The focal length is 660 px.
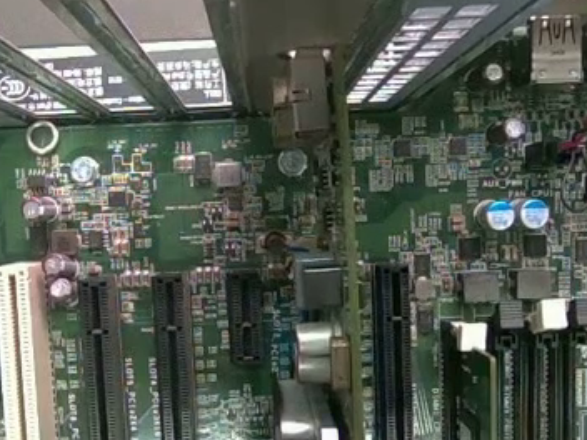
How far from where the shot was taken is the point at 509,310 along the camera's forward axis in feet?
0.563

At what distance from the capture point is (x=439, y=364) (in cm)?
18.8

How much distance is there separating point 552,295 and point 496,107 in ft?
0.184

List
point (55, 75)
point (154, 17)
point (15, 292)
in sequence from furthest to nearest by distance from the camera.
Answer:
point (15, 292) > point (55, 75) > point (154, 17)

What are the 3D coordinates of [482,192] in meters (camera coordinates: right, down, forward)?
(0.053, -0.008, 0.189)

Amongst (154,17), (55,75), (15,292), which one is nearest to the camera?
(154,17)

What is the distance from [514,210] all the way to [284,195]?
6.4 centimetres

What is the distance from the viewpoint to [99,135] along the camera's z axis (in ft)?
0.604

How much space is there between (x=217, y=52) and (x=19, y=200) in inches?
3.65

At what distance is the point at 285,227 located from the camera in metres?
0.187

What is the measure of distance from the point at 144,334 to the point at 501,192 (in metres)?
0.109

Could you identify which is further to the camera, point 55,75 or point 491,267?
point 491,267

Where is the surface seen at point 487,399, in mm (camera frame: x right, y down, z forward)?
(48, 44, 161)

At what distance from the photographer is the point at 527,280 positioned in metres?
0.186

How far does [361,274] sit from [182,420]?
0.066 metres

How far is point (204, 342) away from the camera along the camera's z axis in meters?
0.185

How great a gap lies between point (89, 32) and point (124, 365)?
0.360 feet

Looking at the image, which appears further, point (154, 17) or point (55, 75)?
point (55, 75)

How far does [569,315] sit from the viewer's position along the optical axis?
0.175 metres

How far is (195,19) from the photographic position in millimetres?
103

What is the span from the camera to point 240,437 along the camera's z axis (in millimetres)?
186

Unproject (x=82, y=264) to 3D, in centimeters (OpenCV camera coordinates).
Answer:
(-6.0, 1.3, 18.3)
